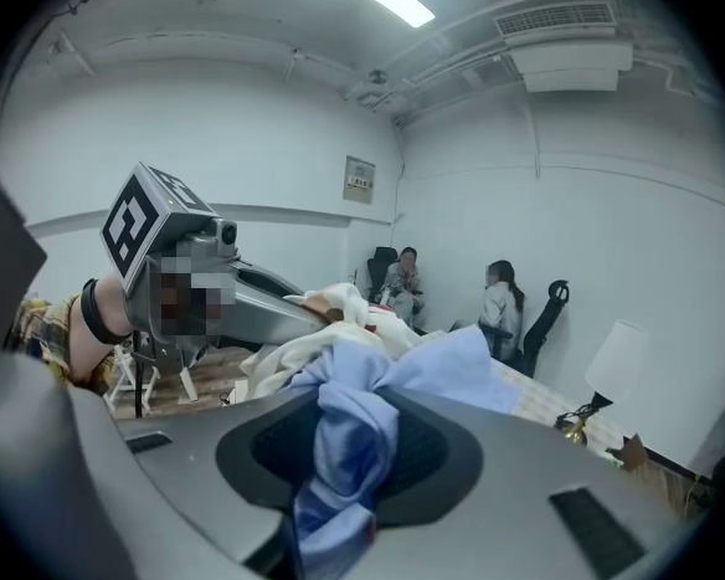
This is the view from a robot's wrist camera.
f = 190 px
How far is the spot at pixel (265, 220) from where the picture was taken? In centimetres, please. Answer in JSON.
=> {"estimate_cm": 169.9}
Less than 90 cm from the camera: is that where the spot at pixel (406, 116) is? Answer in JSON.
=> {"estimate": false}
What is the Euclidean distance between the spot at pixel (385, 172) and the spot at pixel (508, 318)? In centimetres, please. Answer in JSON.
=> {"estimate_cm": 219.0}
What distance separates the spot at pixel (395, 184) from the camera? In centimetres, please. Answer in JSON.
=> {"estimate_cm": 235.7}
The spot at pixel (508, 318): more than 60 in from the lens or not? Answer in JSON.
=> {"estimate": false}
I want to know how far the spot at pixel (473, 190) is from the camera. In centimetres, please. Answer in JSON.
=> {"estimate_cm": 162.2}
